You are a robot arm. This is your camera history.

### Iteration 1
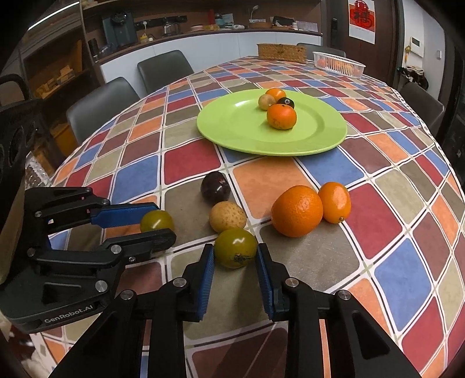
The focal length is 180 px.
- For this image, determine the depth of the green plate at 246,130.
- 0.227 m
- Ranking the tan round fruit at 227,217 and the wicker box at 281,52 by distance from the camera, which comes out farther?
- the wicker box
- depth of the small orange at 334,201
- 0.122 m
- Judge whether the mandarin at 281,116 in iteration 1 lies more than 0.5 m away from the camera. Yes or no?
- no

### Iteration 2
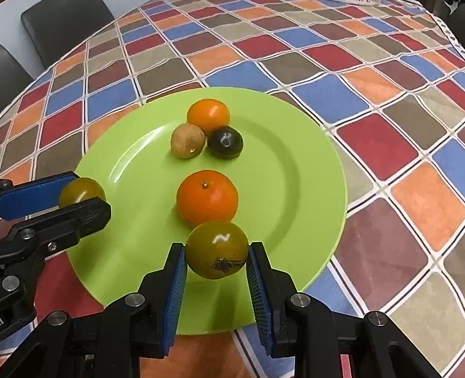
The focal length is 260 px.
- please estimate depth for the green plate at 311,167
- 0.191 m
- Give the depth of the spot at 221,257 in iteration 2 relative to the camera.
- 0.111 m
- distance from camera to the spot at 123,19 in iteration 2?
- 0.528 m
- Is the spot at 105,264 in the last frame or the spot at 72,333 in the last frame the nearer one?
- the spot at 72,333 in the last frame
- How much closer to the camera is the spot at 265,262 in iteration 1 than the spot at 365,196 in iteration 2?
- 0.092 m
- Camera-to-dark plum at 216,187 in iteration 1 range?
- 0.150 m
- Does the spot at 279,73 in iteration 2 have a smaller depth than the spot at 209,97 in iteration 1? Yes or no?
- yes
